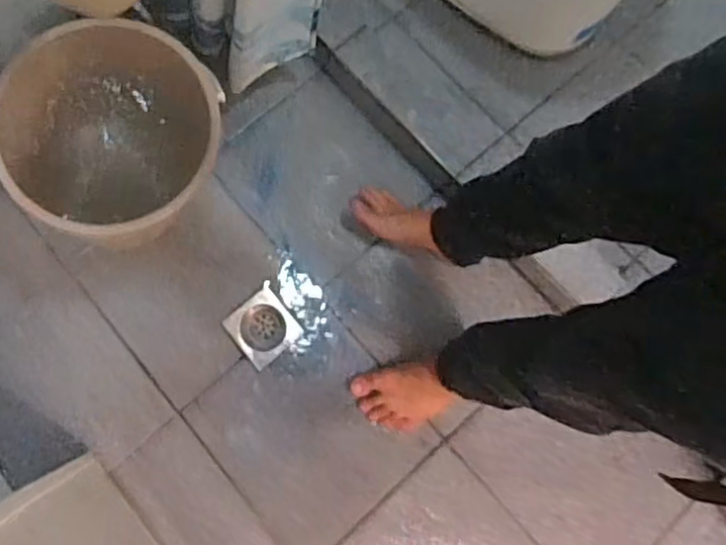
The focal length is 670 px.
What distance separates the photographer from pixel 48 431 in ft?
3.070

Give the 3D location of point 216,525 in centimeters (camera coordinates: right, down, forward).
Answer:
(-22.2, 36.1, 100.2)

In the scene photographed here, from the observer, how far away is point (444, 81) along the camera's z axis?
1221mm

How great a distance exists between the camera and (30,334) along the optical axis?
94.2 centimetres

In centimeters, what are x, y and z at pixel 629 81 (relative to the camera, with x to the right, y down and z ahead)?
(44.1, -34.1, 127.0)

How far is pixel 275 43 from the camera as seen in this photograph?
1.002m

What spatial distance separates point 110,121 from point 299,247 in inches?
14.79

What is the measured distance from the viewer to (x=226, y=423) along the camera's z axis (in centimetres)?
103.7

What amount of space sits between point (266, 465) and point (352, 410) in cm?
15.3

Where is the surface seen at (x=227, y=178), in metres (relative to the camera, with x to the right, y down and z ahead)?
(-0.233, -0.160, 1.108)

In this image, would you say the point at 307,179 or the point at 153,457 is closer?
the point at 153,457

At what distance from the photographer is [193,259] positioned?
1066 millimetres

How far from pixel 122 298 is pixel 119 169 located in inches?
7.99

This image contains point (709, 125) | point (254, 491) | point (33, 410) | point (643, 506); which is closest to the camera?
point (709, 125)

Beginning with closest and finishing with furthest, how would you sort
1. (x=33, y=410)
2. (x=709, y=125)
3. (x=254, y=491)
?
(x=709, y=125), (x=33, y=410), (x=254, y=491)

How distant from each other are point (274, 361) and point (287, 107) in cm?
43.0

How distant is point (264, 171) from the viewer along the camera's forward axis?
3.713 feet

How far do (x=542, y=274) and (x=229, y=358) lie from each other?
500mm

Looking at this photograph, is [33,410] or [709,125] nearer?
[709,125]

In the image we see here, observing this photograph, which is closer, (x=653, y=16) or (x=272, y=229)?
(x=272, y=229)

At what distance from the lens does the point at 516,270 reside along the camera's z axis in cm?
115.1

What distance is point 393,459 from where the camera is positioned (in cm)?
107.9

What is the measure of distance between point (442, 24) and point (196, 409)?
813mm
